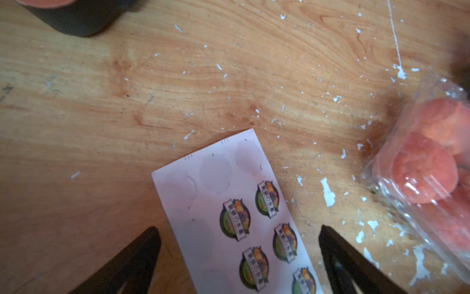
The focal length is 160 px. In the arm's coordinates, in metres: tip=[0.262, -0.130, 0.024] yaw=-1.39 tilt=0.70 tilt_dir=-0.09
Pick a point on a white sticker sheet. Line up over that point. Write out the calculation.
White sticker sheet: at (223, 193)
Going straight down, the gripper lands at: (234, 229)
Gap right in the picture ~ -0.007 m
Gap up in the picture ~ 0.021 m
Picture right, in the arm's axes = (cos(yaw), sin(yaw)) = (cos(-1.39), sin(-1.39)) = (0.180, -0.984)
Picture up, in the arm's axes = (-sin(yaw), cos(yaw)) = (0.984, 0.180)
Move = gap right * picture right + gap up * picture up = -0.007 * (0.180, -0.984) + 0.021 * (0.984, 0.180) = (0.019, 0.011) m
New position = tip + move = (0.262, -0.130) + (0.019, 0.011) = (0.281, -0.119) m
Length of the move = sqrt(0.019**2 + 0.011**2) = 0.022 m
Lined up before the move (within 0.02 m)? 0.022 >= 0.02, so no
